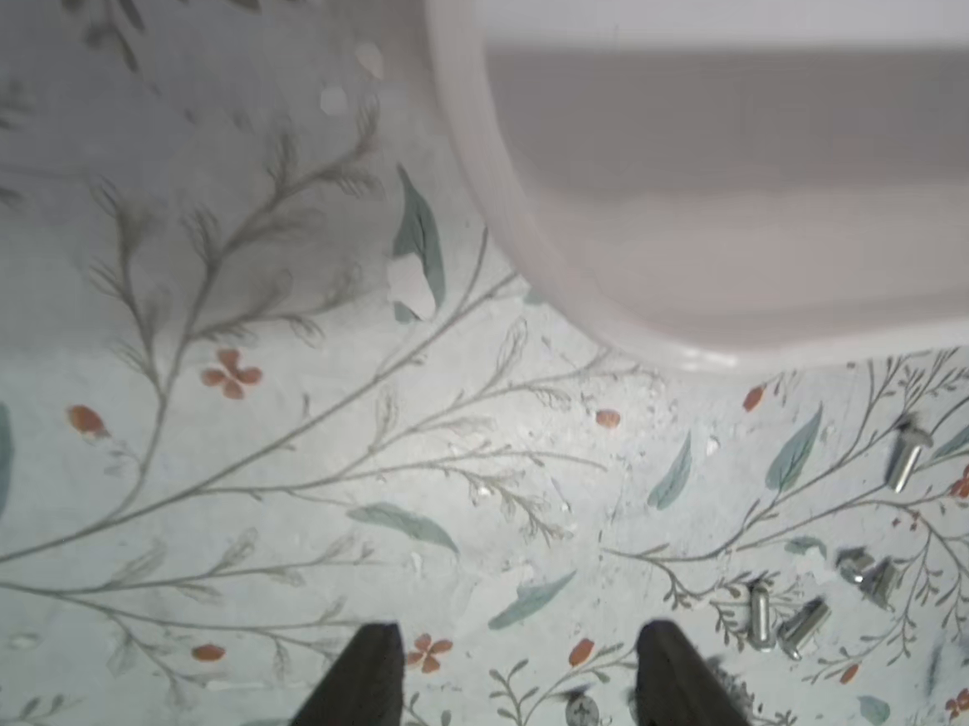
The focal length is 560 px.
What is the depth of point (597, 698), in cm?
19.8
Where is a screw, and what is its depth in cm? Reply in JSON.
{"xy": [802, 625], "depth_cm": 21.0}
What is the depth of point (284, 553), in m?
0.152
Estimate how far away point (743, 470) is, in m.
0.181
